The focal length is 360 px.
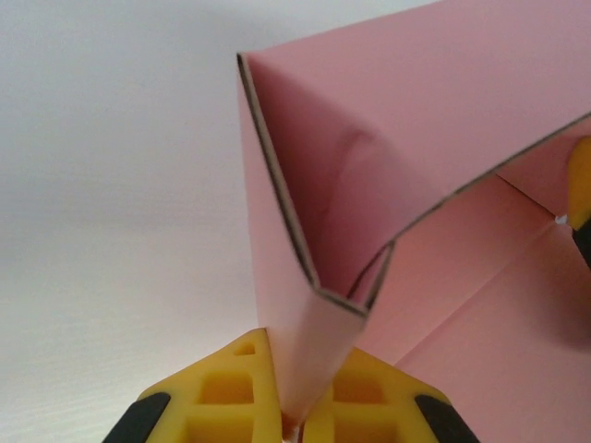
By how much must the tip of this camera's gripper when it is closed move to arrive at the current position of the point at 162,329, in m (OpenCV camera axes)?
(-0.079, 0.030, 0.122)

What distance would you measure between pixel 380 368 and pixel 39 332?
189 millimetres

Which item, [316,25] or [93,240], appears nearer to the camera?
[93,240]

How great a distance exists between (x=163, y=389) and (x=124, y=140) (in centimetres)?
20.2

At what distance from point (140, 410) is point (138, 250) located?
0.175m

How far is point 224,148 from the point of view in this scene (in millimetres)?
264

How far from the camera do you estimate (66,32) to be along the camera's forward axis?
0.742 ft

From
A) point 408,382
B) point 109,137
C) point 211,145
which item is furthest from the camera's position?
point 211,145

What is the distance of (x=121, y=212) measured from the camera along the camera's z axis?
0.219 m

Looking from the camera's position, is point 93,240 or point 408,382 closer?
point 408,382

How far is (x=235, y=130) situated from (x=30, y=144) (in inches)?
5.06

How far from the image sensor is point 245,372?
0.072 metres

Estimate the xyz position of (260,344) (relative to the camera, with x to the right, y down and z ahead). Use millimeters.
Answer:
(-7, 29, 85)

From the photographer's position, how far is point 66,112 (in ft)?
0.709

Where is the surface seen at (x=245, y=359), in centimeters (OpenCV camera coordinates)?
(-1.0, 2.9, 7.6)

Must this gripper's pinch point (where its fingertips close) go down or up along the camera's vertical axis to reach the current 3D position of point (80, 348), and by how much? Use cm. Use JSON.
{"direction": "down", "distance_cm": 3.4}

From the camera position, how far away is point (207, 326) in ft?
0.749

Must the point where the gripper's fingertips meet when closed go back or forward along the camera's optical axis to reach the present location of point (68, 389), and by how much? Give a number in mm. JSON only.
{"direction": "forward", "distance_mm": 93}

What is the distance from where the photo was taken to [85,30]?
232 mm

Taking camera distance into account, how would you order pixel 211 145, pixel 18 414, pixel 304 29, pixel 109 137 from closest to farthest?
pixel 18 414
pixel 109 137
pixel 211 145
pixel 304 29

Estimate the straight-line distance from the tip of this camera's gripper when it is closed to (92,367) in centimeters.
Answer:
15.5

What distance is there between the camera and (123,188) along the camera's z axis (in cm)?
22.2

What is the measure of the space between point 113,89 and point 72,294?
13.1 centimetres

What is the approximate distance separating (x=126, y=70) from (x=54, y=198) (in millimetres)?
99

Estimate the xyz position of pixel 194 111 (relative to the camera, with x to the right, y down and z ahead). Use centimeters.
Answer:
(-7.0, -7.9, 25.8)

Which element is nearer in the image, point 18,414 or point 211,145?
point 18,414

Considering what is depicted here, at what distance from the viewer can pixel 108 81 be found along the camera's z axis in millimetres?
233
